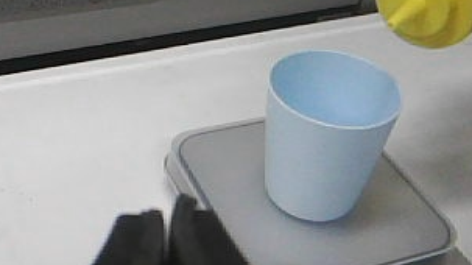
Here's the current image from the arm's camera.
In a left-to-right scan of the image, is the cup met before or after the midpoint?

After.

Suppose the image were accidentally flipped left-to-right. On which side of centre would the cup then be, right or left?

Left.

